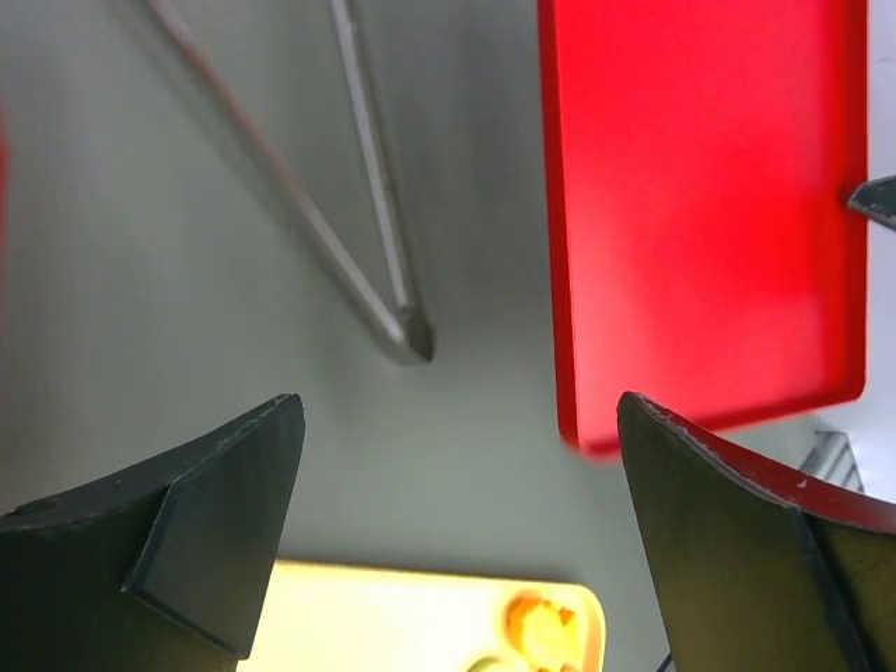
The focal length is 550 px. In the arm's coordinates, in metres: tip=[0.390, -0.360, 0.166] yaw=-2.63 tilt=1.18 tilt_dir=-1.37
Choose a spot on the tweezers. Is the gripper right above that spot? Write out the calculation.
Tweezers: pixel (403, 322)
Spot straight below the gripper: (287, 424)
Gap right in the picture ≈ 0.061 m
Gap up in the picture ≈ 0.058 m
Picture right, in the arm's axes = (cos(yaw), sin(yaw)) = (cos(-2.63), sin(-2.63)) = (-0.872, -0.490)
Picture up, in the arm's axes = (-sin(yaw), cos(yaw)) = (0.490, -0.872)
Move = gap right × picture right + gap up × picture up = 0.061 × (-0.872, -0.490) + 0.058 × (0.490, -0.872) = (-0.025, -0.080) m
Goal = tip + move = (0.390, -0.360) + (-0.025, -0.080) = (0.365, -0.440) m
Length of the move = √((-0.025)² + (-0.080)²) = 0.084 m
Lined up (within 0.02 m)? 0.084 ≥ 0.02, so no
